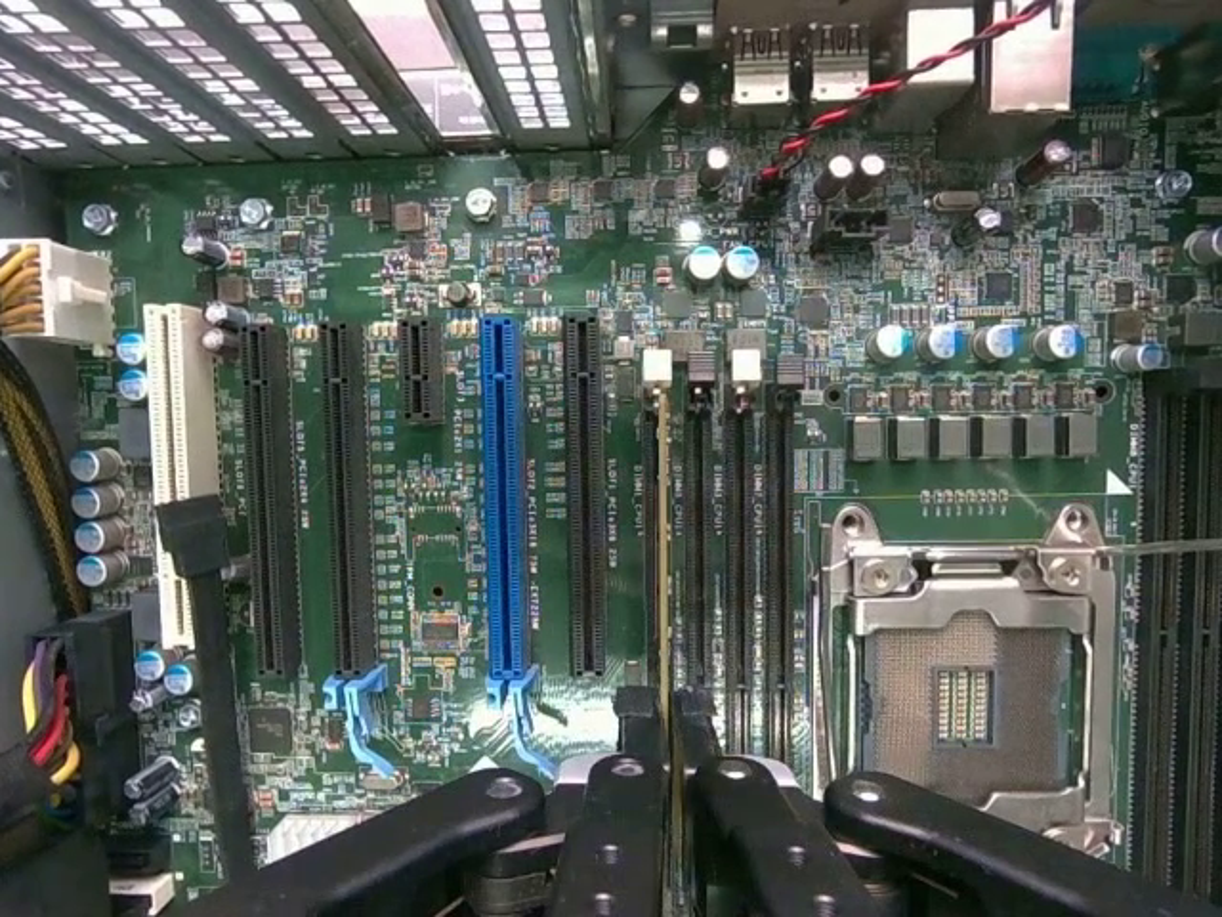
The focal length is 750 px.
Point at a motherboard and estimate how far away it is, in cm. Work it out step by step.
Pixel: (566, 428)
Opposite edges: (118, 481), (1142, 483)
Size in the image = sqrt((1142 - 118)**2 + (483 - 481)**2) = 1024 px
Physical size ~ 26.5 cm
Distance from the camera = focal length * physical size / size in the image = 750 * 26.5 / 1024 = 19.4 cm
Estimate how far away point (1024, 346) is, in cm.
18.6
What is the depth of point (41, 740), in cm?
15.6
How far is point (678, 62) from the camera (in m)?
0.175
